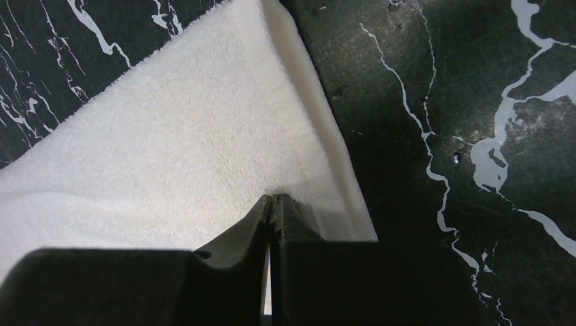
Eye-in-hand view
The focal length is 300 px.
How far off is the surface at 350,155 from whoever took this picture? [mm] 128 millimetres
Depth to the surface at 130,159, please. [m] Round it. 0.18 metres
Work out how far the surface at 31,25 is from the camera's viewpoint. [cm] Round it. 19 centimetres
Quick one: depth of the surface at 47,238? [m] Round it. 0.27 metres
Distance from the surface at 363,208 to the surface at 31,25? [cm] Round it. 24 centimetres
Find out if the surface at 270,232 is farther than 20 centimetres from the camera nope
